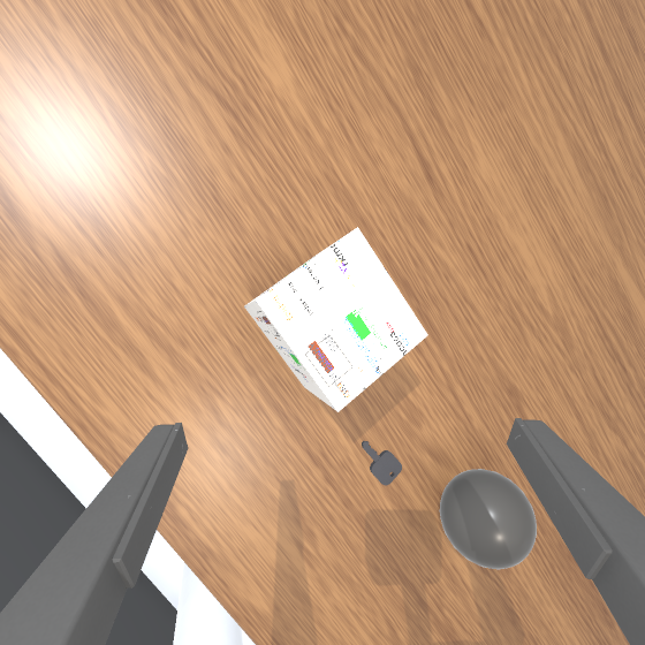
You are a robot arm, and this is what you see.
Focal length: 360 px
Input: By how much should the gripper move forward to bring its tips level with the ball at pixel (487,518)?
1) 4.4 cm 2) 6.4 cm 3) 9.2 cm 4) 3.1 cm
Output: 2
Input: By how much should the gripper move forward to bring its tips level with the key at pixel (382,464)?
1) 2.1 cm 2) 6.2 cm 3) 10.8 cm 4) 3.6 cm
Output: 3
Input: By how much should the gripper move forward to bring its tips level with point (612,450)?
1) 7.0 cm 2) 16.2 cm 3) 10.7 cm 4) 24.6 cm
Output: 2
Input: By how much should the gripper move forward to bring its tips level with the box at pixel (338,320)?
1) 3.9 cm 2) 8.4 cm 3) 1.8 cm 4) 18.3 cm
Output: 2
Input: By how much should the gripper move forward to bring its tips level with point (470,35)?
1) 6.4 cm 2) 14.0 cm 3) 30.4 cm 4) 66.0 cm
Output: 3
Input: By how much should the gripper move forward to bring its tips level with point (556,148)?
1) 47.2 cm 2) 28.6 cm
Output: 2
